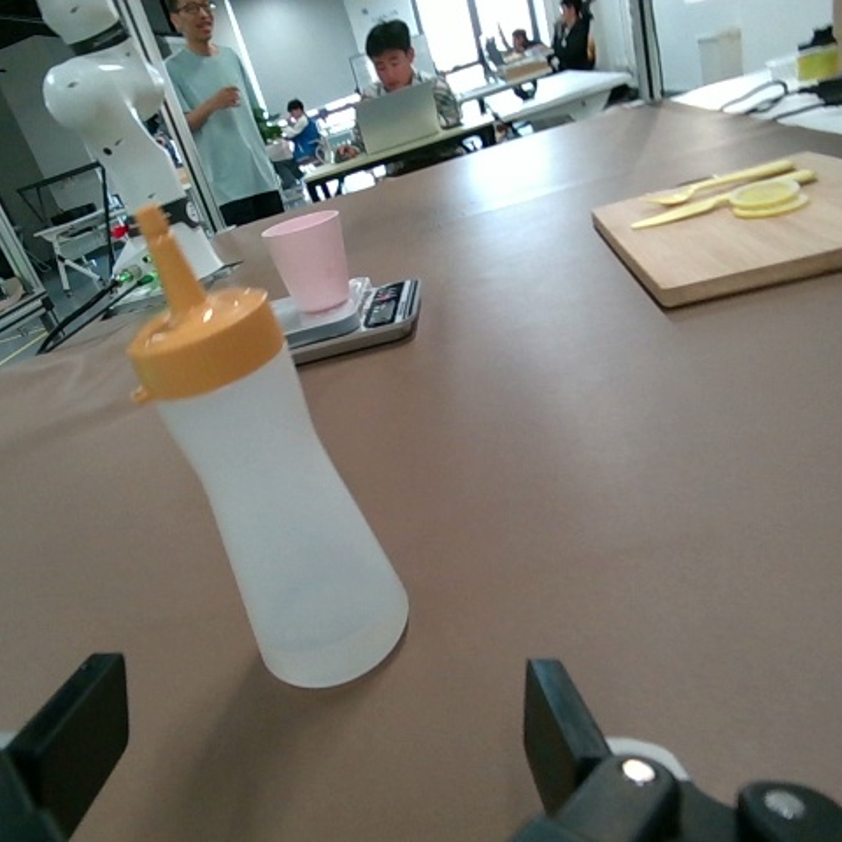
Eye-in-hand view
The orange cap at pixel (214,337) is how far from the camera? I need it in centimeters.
roughly 22.2 cm
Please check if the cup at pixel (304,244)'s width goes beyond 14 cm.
no
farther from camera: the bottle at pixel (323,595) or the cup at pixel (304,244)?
the cup
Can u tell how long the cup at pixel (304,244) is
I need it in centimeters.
roughly 10.0 cm
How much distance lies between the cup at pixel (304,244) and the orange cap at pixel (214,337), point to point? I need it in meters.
roughly 0.431 m
